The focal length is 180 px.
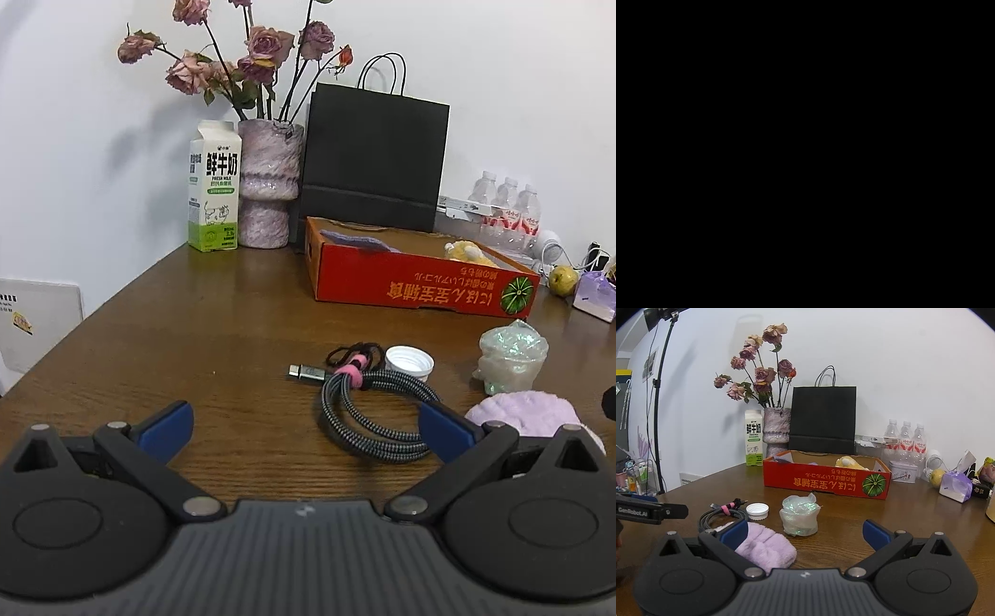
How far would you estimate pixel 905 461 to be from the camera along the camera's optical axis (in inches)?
24.96

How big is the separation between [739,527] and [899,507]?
0.373m

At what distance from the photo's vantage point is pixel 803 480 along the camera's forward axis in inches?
17.59

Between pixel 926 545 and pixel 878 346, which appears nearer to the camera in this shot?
pixel 926 545

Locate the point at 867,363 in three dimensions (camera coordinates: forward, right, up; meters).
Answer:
(0.616, 0.270, 0.508)

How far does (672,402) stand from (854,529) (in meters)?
1.537

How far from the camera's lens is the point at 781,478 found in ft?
1.510

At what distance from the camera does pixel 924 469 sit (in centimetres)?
62.3

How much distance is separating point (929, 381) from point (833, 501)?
0.698 meters

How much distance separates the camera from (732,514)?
11.93 inches

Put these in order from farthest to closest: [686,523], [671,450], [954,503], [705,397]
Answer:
[671,450] → [705,397] → [954,503] → [686,523]

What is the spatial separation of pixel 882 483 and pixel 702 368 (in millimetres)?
1248

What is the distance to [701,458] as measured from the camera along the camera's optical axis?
102.9 cm

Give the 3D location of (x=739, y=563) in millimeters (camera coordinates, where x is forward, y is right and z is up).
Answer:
(61, -26, -33)

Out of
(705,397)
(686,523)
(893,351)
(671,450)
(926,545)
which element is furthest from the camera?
(671,450)

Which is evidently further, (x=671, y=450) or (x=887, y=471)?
(x=671, y=450)

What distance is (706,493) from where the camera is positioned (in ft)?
1.338

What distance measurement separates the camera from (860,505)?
0.385 metres

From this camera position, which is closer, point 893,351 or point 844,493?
point 844,493

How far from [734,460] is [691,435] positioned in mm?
447

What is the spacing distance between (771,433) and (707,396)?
2.041 ft

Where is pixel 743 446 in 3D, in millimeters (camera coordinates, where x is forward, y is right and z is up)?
(903, -342, 178)

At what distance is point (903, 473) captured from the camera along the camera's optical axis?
0.569 meters
